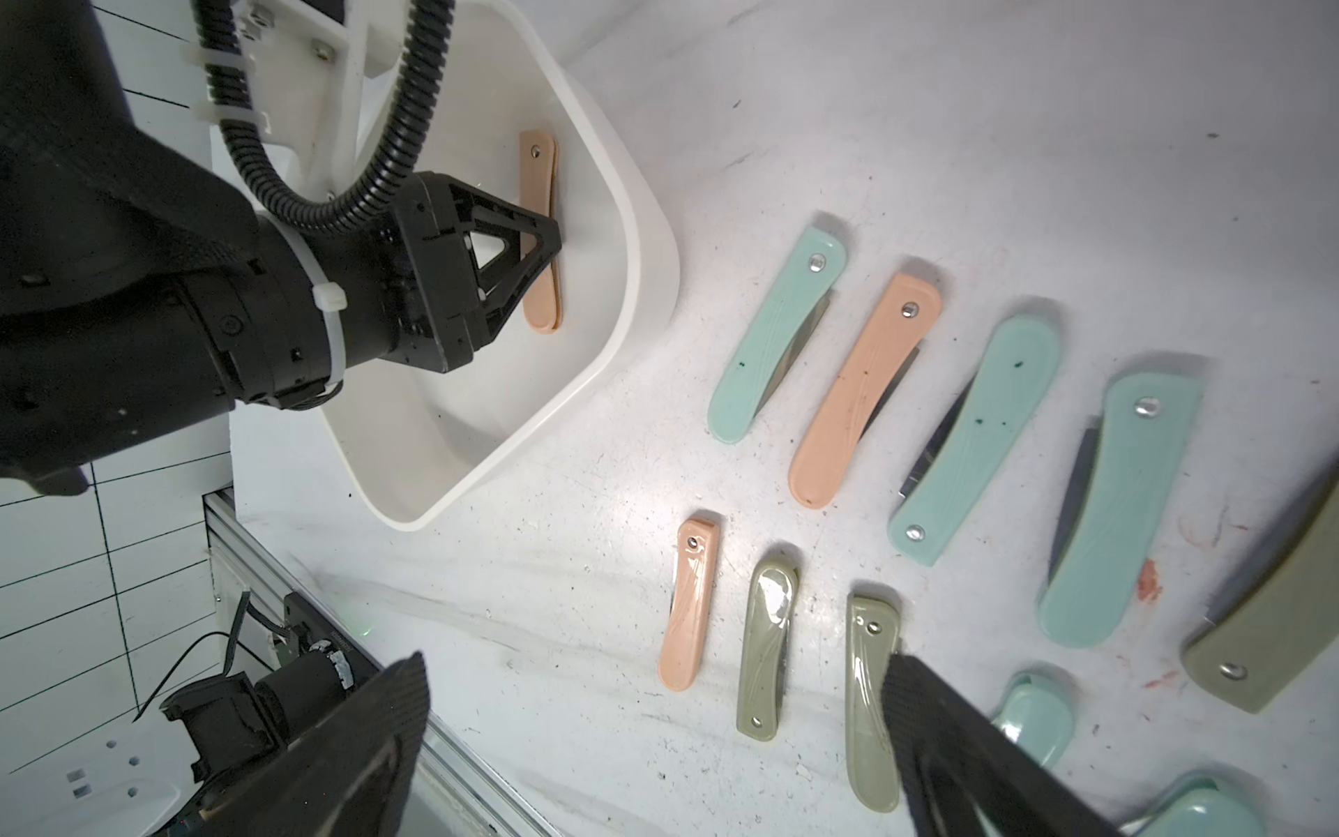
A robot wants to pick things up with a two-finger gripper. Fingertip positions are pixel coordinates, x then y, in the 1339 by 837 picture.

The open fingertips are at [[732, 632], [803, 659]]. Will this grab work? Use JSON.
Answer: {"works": true}

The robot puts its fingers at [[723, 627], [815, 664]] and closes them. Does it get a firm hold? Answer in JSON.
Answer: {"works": true}

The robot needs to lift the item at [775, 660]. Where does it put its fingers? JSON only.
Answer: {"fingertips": [[727, 628], [810, 663]]}

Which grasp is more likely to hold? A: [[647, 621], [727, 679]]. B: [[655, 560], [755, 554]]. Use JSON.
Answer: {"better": "A", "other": "blocked"}

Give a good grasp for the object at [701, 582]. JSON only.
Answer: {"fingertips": [[659, 592], [721, 621]]}

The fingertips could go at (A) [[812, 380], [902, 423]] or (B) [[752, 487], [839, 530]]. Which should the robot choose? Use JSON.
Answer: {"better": "A", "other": "slips"}

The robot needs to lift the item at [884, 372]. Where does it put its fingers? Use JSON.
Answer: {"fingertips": [[811, 373], [907, 426]]}

